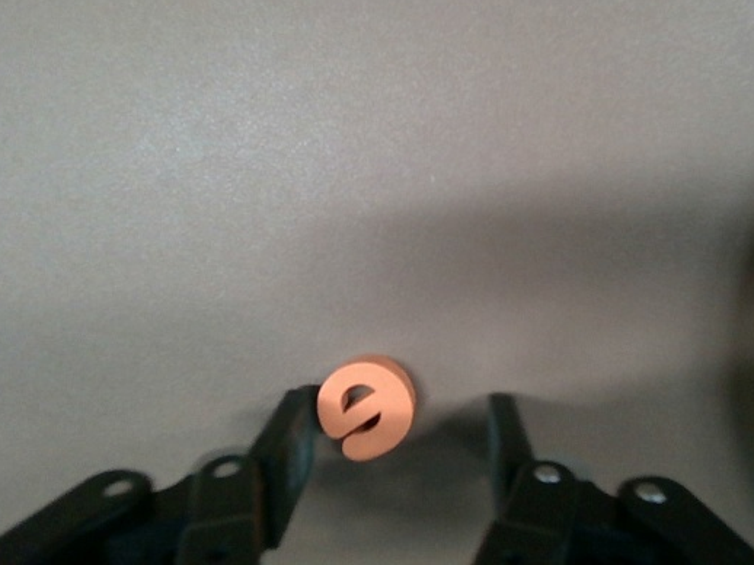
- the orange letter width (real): 3 cm
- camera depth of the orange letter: 15 cm
